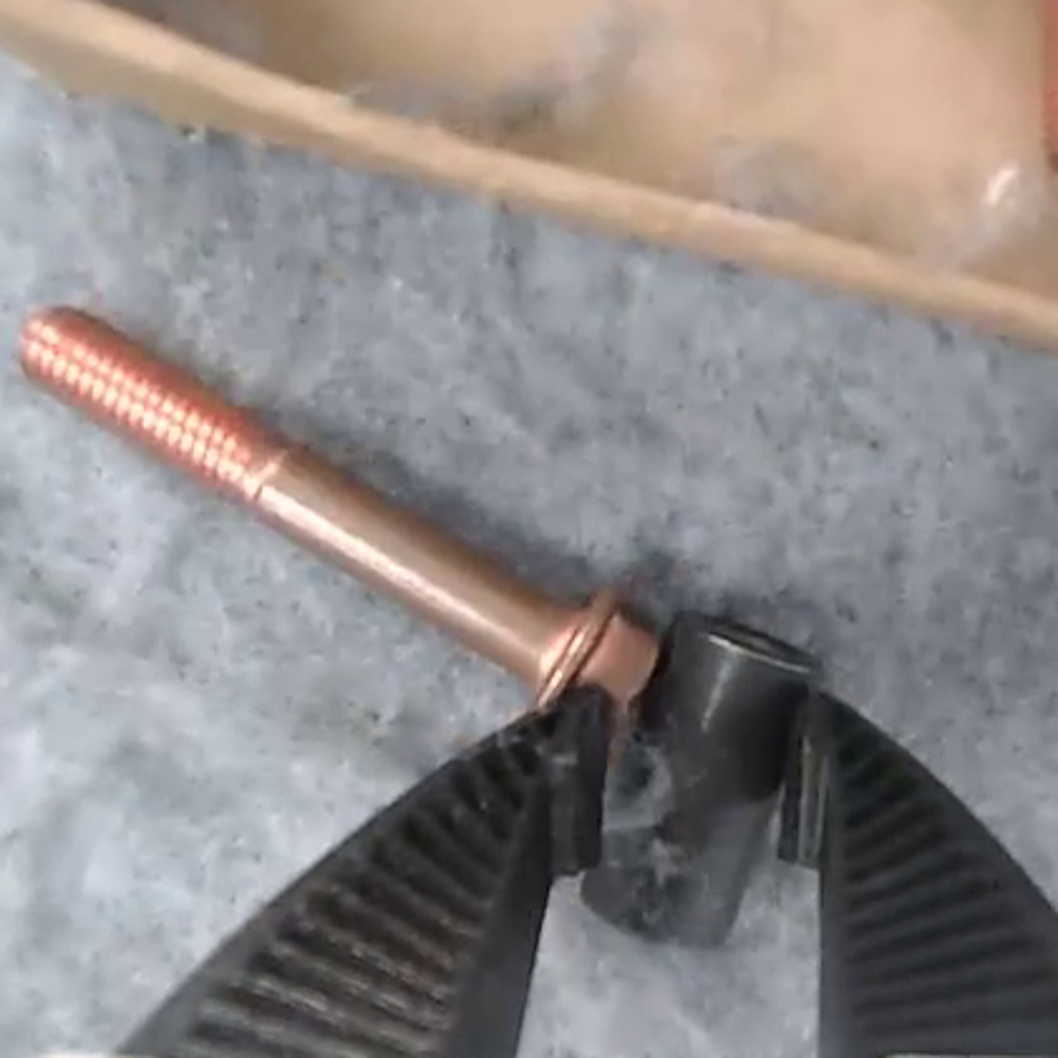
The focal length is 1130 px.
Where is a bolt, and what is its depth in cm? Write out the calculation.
Pixel: (316, 497)
Endpoints: (21, 348), (644, 684)
Size in pixels = √((644 − 21)² + (684 − 348)²) = 708 px
True size ≈ 7.4 cm
Distance from the camera = focal length × true size ÷ size in pixels = 1130 × 7.4 ÷ 708 = 11.8 cm
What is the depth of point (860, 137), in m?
0.125
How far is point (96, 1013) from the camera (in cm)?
13.1
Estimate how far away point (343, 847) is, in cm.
10.1
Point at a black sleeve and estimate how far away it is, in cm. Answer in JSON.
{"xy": [706, 787], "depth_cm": 11.9}
